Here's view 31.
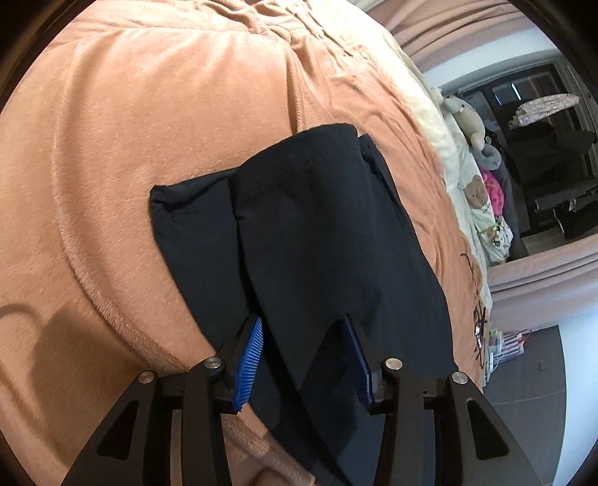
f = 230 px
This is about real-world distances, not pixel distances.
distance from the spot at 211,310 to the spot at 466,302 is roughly 20.1 inches
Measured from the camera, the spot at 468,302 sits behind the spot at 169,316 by 12.9 inches.
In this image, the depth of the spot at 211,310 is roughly 3.9 inches.
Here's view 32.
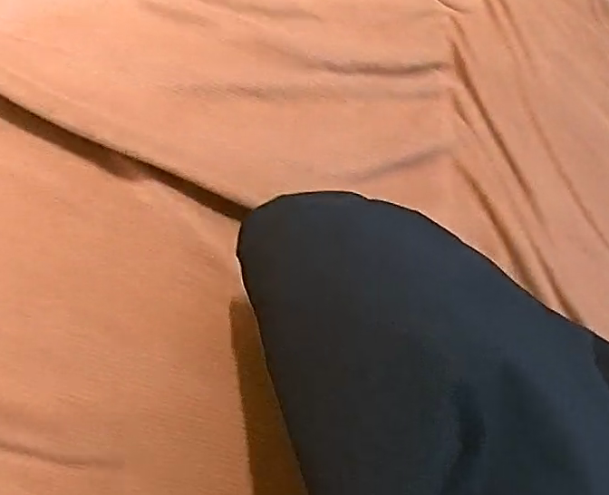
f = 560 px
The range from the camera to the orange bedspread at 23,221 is 6.9 inches.
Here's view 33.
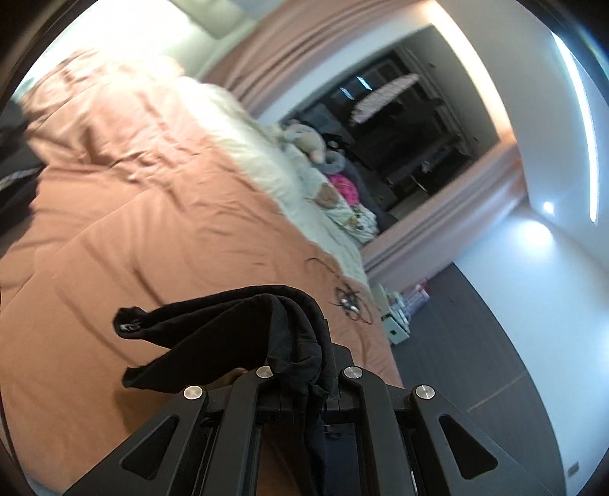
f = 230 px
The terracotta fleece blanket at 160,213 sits 17.0 inches from the camera.
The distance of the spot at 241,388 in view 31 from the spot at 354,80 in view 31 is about 14.9 inches.
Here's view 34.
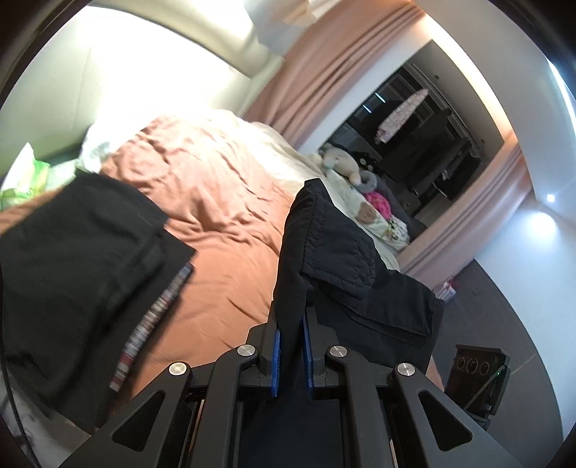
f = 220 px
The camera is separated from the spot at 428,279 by 73.9 inches.
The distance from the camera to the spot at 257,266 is 23.4 inches.
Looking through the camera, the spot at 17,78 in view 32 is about 7.8 inches away.
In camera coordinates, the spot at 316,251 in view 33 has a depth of 39.7 inches.
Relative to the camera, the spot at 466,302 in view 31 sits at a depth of 15.8 inches.
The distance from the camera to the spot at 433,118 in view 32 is 12.5 inches.
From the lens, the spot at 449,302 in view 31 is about 12.4 inches away.
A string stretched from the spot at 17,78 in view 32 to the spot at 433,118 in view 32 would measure 8.8 inches.
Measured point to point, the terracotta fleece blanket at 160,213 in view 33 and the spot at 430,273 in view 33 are 84.7 inches apart.
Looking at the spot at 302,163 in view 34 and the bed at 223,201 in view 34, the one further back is the spot at 302,163 in view 34.
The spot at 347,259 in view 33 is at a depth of 53.3 inches.
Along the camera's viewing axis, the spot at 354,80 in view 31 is 10.3 inches out.
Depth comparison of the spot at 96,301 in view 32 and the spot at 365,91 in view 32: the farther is the spot at 365,91 in view 32.
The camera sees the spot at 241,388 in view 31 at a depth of 2.6 inches.
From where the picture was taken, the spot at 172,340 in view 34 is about 11.9 inches away.
